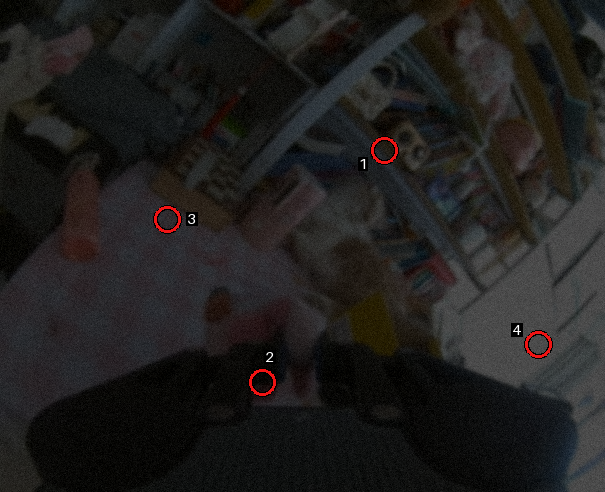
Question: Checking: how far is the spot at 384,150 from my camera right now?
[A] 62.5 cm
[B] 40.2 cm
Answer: A

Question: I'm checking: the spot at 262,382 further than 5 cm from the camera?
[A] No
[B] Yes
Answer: B

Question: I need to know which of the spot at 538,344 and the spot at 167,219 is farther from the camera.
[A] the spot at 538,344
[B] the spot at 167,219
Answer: A

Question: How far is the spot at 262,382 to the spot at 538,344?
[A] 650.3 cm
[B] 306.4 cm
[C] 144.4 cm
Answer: B

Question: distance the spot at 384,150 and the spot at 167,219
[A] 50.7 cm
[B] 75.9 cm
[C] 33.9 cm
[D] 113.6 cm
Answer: A

